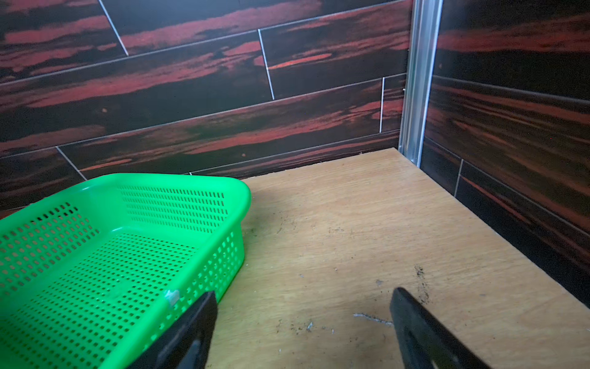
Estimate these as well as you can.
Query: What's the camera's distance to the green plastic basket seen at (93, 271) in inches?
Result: It's roughly 12.4 in from the lens.
